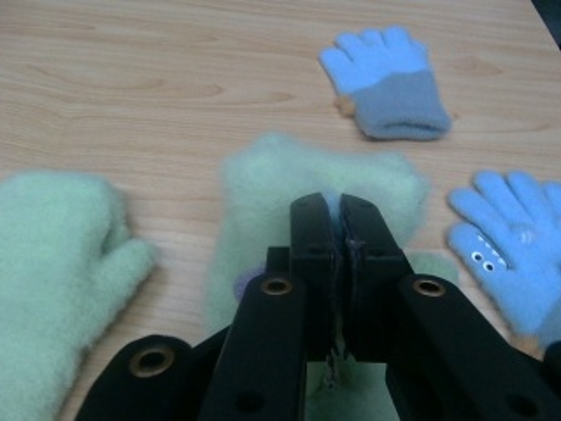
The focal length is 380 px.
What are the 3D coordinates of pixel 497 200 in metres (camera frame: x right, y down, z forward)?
(0.122, -0.005, 0.210)

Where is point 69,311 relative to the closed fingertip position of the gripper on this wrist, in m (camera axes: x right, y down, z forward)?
(-0.096, 0.033, 0.040)

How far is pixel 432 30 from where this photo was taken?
13.02 inches

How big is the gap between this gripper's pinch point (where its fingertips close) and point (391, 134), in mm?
148

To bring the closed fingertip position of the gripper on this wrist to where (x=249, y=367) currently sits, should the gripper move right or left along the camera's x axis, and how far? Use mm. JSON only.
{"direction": "left", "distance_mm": 17}

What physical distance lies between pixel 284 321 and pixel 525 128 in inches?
10.65

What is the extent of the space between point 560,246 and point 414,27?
0.232m

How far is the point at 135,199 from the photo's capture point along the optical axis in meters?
0.211

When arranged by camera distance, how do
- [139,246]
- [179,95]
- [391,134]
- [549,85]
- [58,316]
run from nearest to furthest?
[58,316], [139,246], [391,134], [179,95], [549,85]

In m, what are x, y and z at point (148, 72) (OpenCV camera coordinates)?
(-0.095, -0.099, 0.277)

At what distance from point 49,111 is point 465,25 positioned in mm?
346

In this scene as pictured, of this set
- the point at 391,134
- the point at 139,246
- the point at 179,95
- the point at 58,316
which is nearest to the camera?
the point at 58,316

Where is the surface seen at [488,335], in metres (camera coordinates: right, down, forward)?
(0.032, 0.019, 0.057)

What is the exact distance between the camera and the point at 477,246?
7.51 inches

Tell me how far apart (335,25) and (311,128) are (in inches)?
5.33

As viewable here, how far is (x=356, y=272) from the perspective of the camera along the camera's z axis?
0.251ft

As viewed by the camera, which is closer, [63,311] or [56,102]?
[63,311]

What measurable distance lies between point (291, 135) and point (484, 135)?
0.429 ft

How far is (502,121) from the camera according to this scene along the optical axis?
262 millimetres

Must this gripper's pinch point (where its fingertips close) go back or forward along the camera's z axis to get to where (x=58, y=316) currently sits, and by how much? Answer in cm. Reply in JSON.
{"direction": "forward", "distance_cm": 3.9}

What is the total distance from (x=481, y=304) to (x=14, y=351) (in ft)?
0.657

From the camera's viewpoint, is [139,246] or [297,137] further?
[297,137]

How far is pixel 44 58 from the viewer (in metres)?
0.282

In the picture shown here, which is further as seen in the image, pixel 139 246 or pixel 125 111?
pixel 125 111

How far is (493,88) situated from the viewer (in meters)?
0.284

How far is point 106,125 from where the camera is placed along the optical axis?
24.3 cm

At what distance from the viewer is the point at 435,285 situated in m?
0.072
